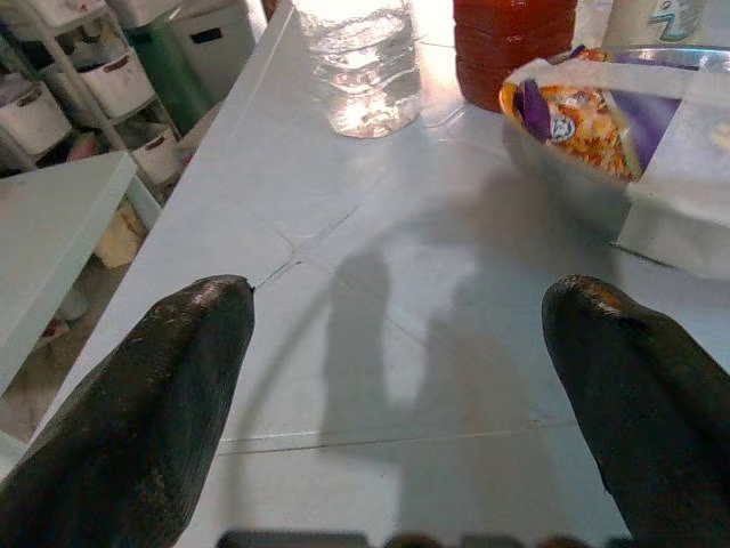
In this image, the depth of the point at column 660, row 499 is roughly 6.4 centimetres.
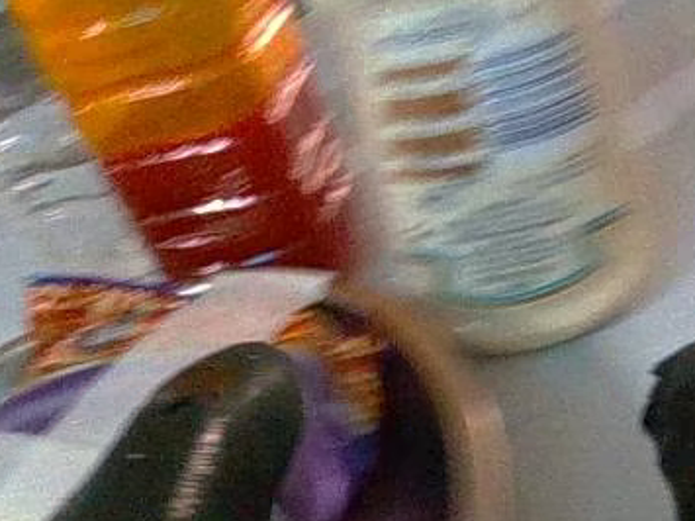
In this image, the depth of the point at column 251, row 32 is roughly 17.7 centimetres.
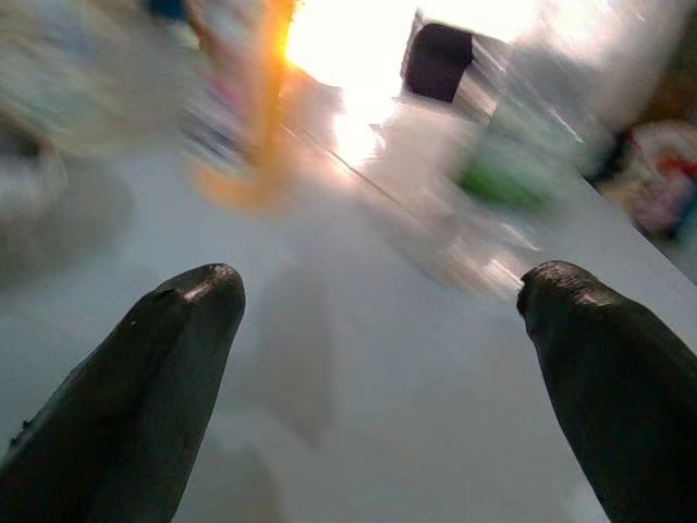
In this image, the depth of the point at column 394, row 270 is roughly 27.2 centimetres.
